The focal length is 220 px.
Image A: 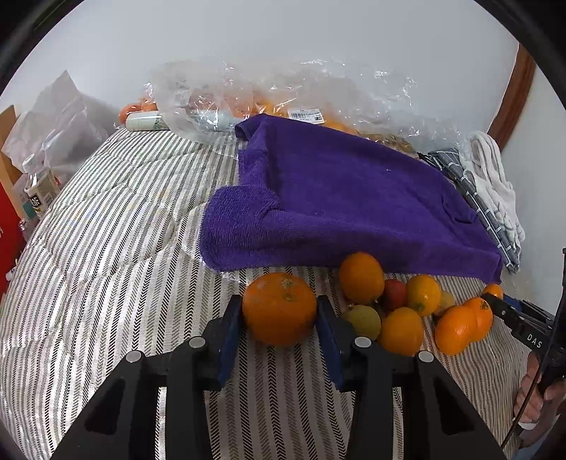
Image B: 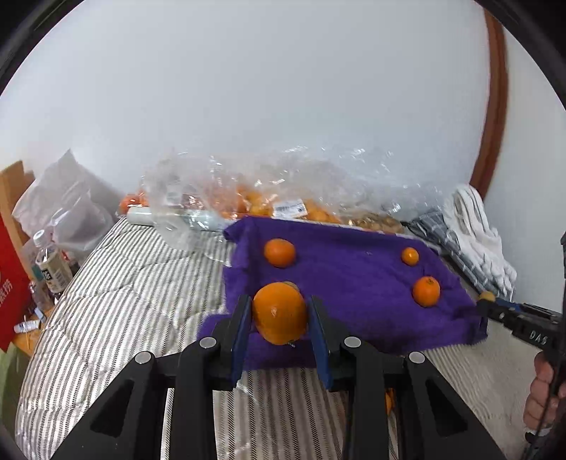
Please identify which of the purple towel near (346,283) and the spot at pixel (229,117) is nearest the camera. the purple towel near (346,283)
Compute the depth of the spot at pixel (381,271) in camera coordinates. 0.309 m
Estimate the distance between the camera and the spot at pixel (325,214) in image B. 0.397 m
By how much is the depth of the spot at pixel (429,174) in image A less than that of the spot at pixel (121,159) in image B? 0.061 m
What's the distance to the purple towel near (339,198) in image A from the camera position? 0.218 m
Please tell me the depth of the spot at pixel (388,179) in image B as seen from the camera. 0.415 m
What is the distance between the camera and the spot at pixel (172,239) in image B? 0.230 m
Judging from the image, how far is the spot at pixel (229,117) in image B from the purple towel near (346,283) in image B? 0.363 m
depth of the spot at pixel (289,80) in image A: 0.327 m
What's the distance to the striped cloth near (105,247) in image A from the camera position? 0.124 m
